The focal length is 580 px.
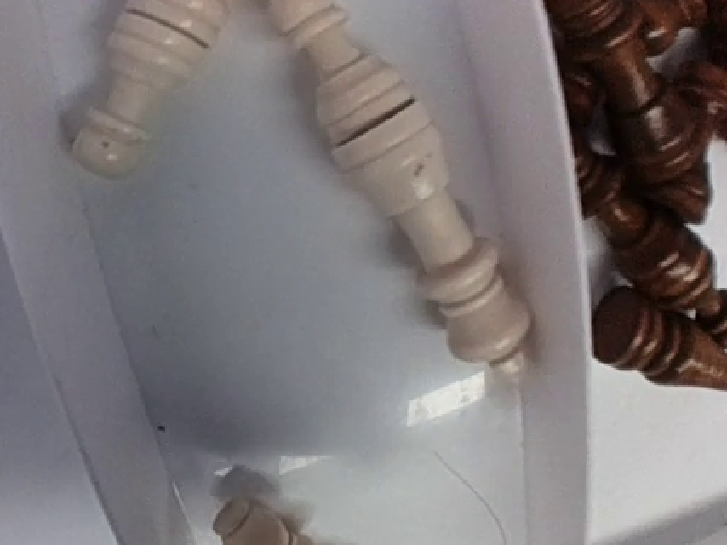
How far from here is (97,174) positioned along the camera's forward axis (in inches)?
3.70

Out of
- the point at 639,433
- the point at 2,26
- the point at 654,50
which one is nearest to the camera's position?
the point at 2,26

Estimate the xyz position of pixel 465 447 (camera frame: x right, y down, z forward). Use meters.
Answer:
(0.023, 0.037, 0.121)

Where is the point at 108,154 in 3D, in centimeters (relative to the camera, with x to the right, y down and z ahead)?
(-4.4, -2.1, 9.2)

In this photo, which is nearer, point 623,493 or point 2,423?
point 2,423

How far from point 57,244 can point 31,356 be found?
3.3cm

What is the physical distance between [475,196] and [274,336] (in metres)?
0.047

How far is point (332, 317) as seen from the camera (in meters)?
0.111

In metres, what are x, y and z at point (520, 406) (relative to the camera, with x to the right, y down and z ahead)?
(0.034, 0.028, 0.121)

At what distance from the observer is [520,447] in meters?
0.123

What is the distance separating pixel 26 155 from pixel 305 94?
0.049 m

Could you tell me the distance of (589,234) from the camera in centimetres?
11.3

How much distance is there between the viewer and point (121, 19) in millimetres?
86

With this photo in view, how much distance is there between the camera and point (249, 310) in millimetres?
109

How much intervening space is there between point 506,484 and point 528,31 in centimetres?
9.6

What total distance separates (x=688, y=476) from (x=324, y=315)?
108 mm

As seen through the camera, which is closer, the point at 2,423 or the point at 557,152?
the point at 557,152

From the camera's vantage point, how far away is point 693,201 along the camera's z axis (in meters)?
0.099

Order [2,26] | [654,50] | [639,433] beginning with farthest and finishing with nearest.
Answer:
[639,433] → [654,50] → [2,26]

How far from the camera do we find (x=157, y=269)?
0.105 meters

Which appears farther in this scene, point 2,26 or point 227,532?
point 227,532

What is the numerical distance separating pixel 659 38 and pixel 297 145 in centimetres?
7.3

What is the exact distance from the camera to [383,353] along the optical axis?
0.114m
